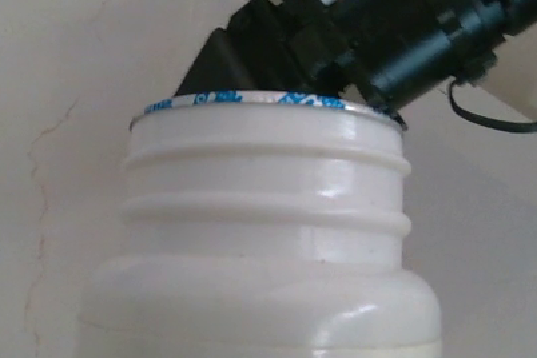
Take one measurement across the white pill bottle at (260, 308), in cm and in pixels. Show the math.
Actual size ≈ 4.3 cm
Edge pixels: (80, 308), (440, 308)
Apparent size = 440 − 80 = 360 px
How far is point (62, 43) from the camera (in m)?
0.450
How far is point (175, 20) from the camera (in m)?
0.524
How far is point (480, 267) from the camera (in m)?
0.413
